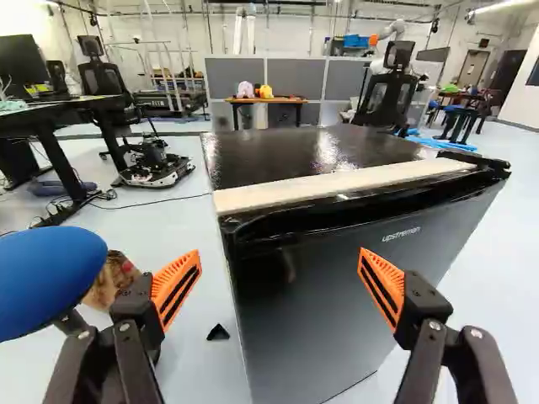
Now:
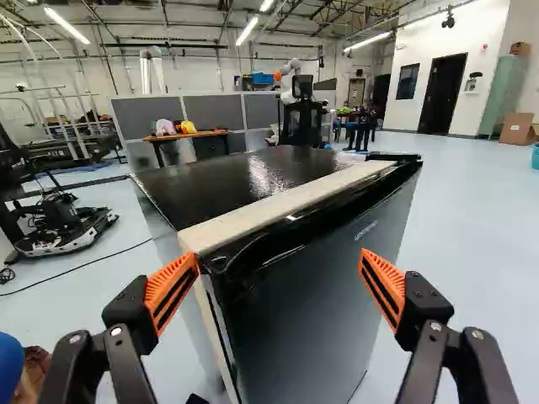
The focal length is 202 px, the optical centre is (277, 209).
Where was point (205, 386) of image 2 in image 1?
[230, 323]
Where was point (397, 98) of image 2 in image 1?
[528, 82]
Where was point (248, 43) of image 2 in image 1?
[349, 0]
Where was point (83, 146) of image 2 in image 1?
[179, 99]
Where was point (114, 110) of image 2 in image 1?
[206, 69]
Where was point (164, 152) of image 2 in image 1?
[241, 115]
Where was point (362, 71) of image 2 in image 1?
[488, 42]
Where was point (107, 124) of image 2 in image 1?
[200, 82]
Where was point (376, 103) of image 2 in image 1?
[497, 85]
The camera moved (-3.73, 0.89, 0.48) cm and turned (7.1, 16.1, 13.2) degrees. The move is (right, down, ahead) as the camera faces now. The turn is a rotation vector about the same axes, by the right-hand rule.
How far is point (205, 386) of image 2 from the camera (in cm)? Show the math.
Match in image 1: (230, 323)
Lens distortion: small
Without the rotation = (230, 323) rotated by (-7.1, -16.1, -13.2) degrees = (195, 389)
Shift in x = 195 - 205 = -10 px
Pixels from centre = 195 - 277 = -82 px
Depth = (focal length * move right - pixels from centre * move ahead) / shift = (202 * (-3.73) - (-82) * 0.48) / (-10) = (-753.46 - (-39.36)) / (-10) = -714.1 / (-10) = 71.4 cm
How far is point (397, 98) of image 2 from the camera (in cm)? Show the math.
Match in image 1: (528, 82)
Lens distortion: too large to triangulate
Depth ≈ 678.7 cm
